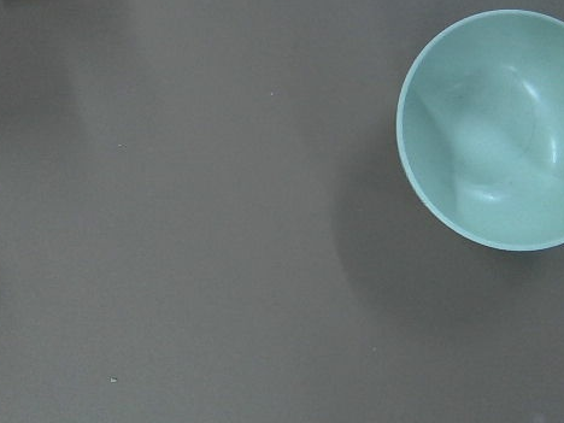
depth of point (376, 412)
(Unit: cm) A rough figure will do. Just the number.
35

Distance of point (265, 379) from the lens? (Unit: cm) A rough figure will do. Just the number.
34

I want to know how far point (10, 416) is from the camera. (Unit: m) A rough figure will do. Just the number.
0.34

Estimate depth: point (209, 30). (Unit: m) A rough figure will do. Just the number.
0.35

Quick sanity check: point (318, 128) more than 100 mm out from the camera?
Yep

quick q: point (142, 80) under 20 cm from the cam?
Nope

